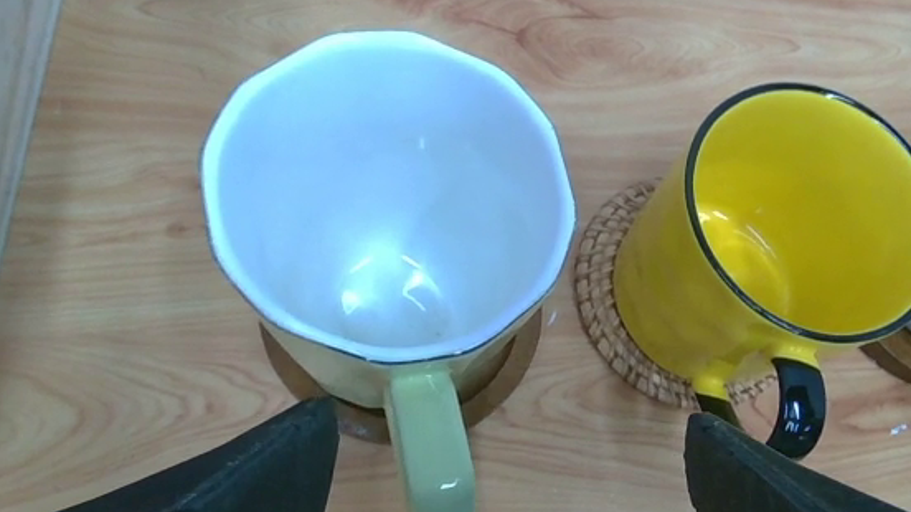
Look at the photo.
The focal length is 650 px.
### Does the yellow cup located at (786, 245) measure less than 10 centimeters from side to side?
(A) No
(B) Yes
B

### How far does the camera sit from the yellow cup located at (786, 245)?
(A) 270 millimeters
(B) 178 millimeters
A

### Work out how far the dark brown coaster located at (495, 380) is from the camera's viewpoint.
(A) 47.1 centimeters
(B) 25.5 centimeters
B

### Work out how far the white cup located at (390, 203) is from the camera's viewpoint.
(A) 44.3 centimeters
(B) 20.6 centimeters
B

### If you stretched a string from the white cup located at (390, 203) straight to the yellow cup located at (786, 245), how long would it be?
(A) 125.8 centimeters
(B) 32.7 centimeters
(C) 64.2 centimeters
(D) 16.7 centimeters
D

